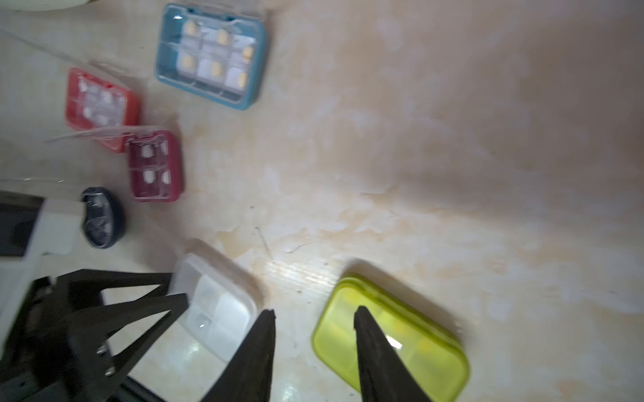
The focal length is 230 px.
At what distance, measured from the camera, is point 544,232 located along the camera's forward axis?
14.1cm

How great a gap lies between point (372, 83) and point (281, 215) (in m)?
0.125

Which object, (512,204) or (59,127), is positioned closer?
(512,204)

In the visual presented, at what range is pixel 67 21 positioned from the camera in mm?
295

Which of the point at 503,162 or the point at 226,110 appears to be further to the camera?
the point at 226,110

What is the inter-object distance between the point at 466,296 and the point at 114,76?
0.415 metres

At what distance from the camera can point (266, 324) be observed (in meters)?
0.085

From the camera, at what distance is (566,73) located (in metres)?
0.132

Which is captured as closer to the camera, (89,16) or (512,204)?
(512,204)

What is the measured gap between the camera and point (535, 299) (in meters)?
0.144

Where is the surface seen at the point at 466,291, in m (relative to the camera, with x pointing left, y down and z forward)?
(-0.106, 0.063, 0.158)

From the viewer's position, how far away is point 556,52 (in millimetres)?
133

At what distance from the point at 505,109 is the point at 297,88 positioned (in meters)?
0.148

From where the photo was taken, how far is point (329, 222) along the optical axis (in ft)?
0.620

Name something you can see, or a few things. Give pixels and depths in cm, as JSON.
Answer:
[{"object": "shut yellow-green pillbox", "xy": [410, 334], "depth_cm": 15.6}]

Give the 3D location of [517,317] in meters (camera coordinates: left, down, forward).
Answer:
(-0.133, 0.075, 0.149)

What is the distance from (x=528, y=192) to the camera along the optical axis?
0.142 meters

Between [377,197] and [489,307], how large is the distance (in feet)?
0.335
